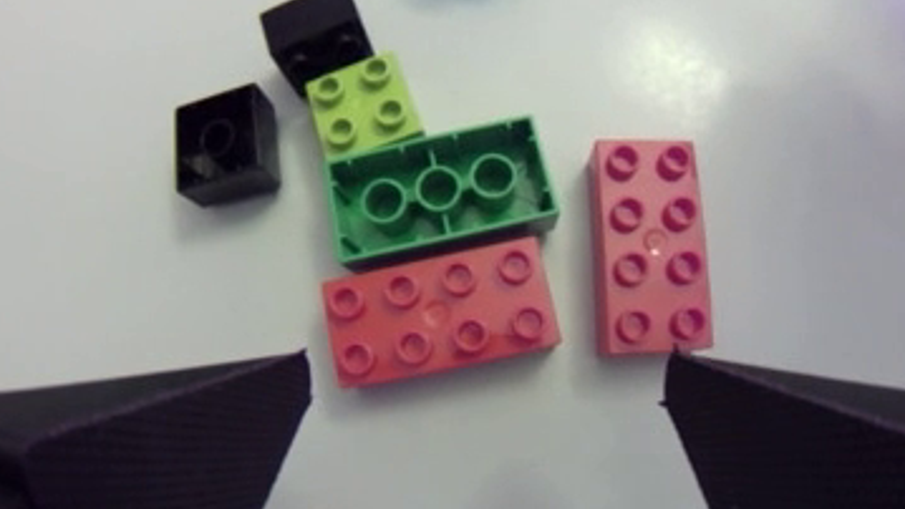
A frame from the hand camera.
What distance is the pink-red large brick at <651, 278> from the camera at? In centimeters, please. 15.4 cm
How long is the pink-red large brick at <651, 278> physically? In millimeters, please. 61 mm
